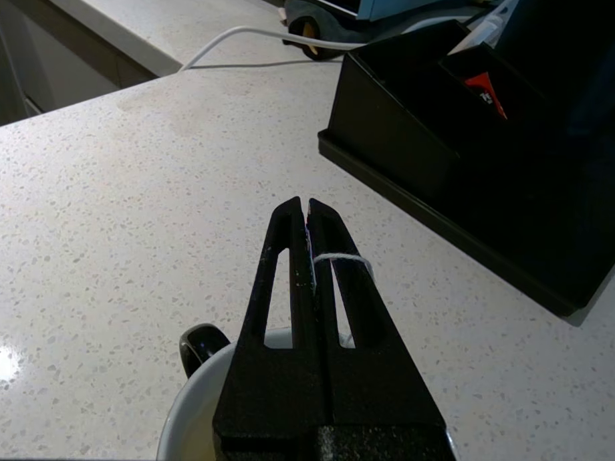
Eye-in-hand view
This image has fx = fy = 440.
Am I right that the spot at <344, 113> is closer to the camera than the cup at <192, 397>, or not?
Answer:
no
